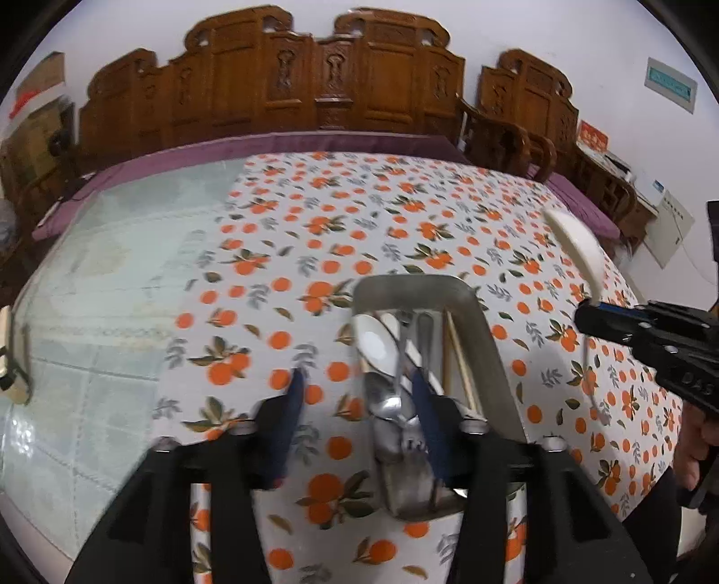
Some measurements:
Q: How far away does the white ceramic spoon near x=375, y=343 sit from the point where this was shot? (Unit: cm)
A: About 25.1 centimeters from the camera.
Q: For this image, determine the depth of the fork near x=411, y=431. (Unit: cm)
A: The depth is 21.7 centimeters.
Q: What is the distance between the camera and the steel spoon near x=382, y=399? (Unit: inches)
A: About 9.1 inches.
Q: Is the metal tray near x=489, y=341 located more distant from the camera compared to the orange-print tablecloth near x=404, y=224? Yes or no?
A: no
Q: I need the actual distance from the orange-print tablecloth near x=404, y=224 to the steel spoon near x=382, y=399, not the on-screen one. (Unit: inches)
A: About 10.8 inches, straight-line.
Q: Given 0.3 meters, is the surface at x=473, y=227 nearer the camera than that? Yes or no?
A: no
